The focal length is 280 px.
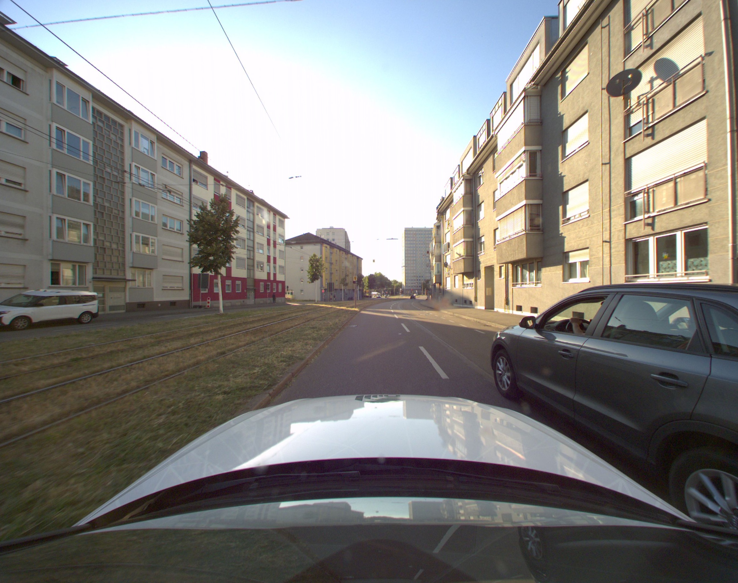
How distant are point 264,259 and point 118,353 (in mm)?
38837

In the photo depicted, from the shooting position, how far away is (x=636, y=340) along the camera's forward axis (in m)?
2.08

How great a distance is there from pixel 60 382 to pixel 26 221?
751 inches

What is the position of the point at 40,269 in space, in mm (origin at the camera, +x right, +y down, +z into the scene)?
(-19824, -1223, 16424)

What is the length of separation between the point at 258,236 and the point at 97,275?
23488 mm

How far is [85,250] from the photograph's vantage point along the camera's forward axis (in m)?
18.5

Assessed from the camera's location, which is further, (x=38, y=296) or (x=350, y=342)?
(x=38, y=296)

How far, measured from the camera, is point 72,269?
62.5 ft

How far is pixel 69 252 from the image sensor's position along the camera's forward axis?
693 inches

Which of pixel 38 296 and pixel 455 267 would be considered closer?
pixel 38 296

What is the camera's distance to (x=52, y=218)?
1683 cm

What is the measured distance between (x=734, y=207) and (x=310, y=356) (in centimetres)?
1040

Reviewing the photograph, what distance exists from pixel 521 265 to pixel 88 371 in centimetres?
1838

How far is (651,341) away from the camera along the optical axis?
2.01m

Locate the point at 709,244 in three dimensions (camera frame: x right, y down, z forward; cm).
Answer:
(845, -113, 695)

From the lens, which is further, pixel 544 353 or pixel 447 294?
pixel 447 294

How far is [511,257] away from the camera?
1561cm

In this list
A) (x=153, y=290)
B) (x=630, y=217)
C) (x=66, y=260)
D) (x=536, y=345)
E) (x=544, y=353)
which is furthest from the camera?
(x=153, y=290)

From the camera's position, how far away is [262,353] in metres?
6.72

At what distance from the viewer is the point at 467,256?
2436 centimetres

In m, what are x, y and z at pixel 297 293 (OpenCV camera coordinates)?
(-19.45, 1.05, 70.53)

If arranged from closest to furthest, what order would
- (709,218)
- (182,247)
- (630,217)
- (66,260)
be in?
1. (709,218)
2. (630,217)
3. (66,260)
4. (182,247)

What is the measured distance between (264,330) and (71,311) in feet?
41.6
